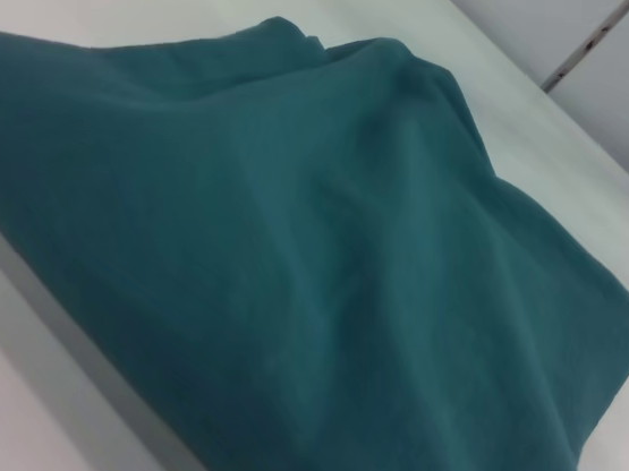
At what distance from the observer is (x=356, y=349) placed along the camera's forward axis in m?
0.218

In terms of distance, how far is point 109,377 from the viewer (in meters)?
0.199

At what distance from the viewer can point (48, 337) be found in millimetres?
196

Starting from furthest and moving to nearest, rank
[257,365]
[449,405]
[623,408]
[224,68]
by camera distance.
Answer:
1. [623,408]
2. [224,68]
3. [449,405]
4. [257,365]

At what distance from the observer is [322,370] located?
20.5 centimetres

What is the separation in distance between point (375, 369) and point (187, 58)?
15.8 centimetres

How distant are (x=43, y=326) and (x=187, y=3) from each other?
0.775 ft

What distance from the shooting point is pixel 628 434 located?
34.9cm

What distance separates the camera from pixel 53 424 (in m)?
0.181

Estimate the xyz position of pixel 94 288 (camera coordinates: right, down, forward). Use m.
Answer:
(-0.062, 0.015, 0.196)

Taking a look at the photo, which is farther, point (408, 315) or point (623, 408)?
point (623, 408)

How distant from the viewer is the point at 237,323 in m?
0.195

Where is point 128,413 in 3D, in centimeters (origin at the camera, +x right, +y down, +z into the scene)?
(-5.3, 5.1, 19.5)

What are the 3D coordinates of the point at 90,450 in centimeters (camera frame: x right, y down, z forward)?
(-5.9, 5.7, 18.2)

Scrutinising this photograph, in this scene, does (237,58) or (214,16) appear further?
(214,16)

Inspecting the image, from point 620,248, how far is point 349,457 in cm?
39.0

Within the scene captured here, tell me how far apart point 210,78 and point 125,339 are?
139mm

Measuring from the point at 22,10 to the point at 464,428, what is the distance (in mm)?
241

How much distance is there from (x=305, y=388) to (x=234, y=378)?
0.069 feet

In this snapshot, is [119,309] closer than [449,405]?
Yes

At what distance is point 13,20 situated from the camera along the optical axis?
0.282 meters

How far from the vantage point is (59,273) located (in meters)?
0.199

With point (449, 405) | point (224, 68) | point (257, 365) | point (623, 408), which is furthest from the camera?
point (623, 408)
